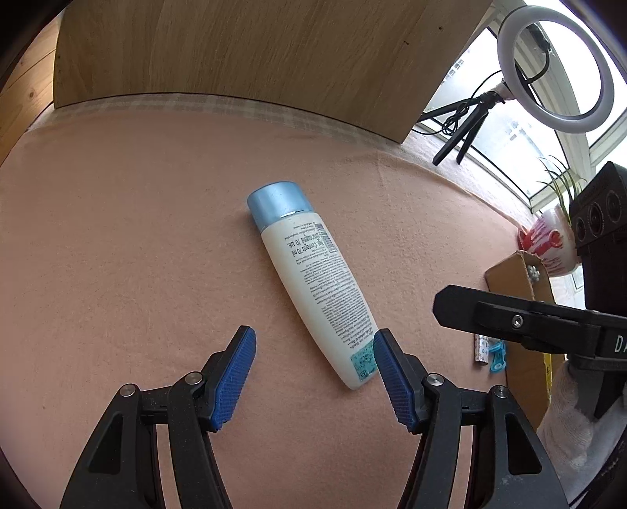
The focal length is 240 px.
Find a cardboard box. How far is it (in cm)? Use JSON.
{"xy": [508, 271], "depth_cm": 23.8}
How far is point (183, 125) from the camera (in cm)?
18.3
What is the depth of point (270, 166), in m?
0.20
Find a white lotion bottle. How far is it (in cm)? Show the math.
Position in the image: (314, 273)
Endpoints: (290, 298), (348, 267)
Size in the image = √((348 - 290)² + (298 - 267)²) = 66 px
Physical size ≈ 4.1 cm
Distance from the camera = focal length × physical size / size in the image = 240 × 4.1 / 66 = 14.9 cm
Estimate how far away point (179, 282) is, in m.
0.13
